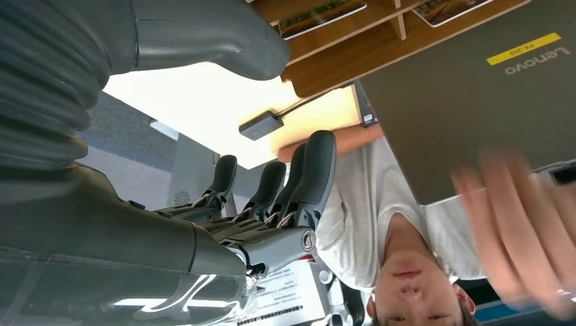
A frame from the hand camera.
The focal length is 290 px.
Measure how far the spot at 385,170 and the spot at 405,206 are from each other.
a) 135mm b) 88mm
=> b
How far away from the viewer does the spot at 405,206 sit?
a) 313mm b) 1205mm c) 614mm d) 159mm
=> c
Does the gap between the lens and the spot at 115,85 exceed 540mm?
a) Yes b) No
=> b
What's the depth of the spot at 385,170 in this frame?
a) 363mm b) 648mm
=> b
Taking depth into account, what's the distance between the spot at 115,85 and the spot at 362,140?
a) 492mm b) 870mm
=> a
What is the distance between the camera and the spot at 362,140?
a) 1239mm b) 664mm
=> b
